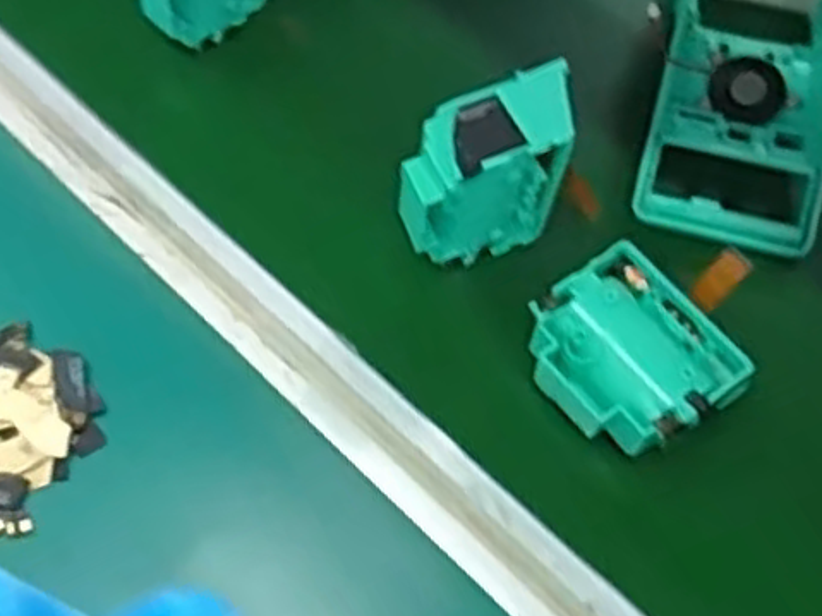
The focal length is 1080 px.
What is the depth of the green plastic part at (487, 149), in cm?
46.6
